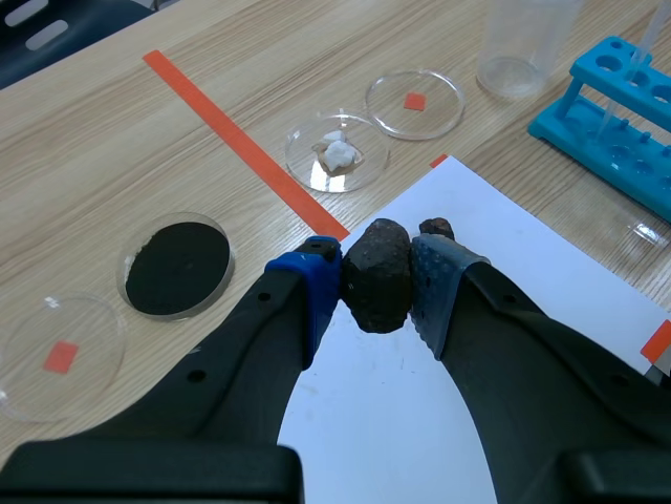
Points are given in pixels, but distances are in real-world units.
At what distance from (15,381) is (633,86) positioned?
0.49 metres

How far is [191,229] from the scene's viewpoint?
333mm

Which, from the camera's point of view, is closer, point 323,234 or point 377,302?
point 377,302

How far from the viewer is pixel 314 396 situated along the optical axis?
0.27 meters

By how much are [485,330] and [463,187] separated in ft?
0.89

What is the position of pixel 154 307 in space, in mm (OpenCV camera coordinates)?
(-136, 35, 302)

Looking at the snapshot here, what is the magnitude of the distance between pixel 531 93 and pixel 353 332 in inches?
11.60

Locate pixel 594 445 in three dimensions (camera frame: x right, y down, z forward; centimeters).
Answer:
(4.1, 3.0, 6.6)

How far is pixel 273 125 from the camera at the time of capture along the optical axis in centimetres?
39.0

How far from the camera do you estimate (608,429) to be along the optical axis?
63 mm

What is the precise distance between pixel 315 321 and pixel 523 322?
5.8 centimetres

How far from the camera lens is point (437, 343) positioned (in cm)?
12.0

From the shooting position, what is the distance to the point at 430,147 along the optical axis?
0.37m

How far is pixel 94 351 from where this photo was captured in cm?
29.2

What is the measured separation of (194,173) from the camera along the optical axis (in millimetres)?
367

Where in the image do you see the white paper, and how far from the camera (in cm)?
(545, 272), 30.7 cm

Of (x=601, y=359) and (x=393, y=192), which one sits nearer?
(x=601, y=359)

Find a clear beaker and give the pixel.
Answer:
[523,48]

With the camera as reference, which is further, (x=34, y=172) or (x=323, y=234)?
(x=34, y=172)
